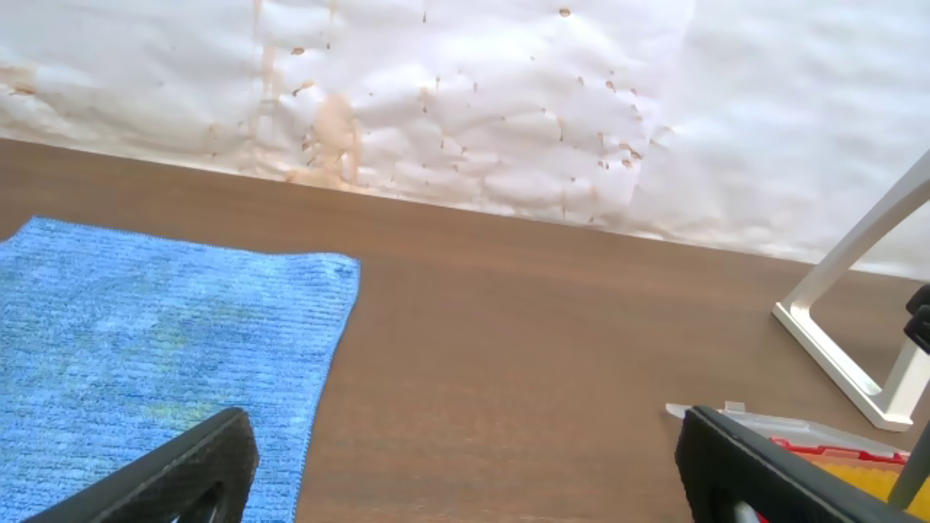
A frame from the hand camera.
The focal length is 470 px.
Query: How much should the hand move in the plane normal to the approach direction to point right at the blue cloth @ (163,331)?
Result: 22.3 cm left, 12.1 cm down
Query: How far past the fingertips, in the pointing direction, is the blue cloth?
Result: About 19.4 cm
